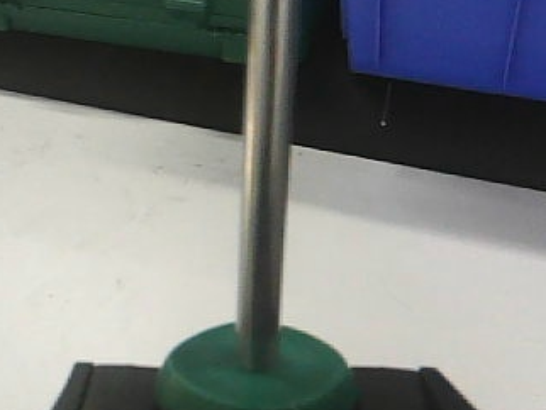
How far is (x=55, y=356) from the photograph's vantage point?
578 millimetres

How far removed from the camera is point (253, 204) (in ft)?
0.331

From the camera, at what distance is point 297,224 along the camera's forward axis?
0.650m

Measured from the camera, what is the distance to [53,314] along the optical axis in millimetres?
603

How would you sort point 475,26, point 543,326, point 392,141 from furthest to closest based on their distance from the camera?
point 392,141
point 475,26
point 543,326

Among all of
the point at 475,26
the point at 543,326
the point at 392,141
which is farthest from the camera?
the point at 392,141

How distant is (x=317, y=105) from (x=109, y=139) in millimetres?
184

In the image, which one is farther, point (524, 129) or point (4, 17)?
point (4, 17)

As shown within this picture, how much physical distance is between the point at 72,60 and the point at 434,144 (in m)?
0.337

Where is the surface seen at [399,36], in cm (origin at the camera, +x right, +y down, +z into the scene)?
(9.9, -13.3, 66.2)

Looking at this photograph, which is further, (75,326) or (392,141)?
(392,141)

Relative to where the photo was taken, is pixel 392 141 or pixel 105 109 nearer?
pixel 392 141

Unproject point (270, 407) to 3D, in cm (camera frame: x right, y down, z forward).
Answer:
(0.0, 2.2, 9.1)

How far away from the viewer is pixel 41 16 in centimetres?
75.2

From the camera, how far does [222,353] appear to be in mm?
99

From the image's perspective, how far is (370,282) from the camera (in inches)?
23.87

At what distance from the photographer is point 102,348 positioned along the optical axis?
581 millimetres

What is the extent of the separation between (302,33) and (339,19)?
5.0 cm

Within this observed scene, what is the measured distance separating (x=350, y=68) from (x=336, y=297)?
0.215 metres

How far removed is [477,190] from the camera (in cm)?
66.2

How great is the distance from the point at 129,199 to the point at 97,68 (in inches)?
5.93

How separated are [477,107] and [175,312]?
0.291 meters

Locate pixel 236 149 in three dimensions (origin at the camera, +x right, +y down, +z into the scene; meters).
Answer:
(-0.031, -0.047, 0.711)
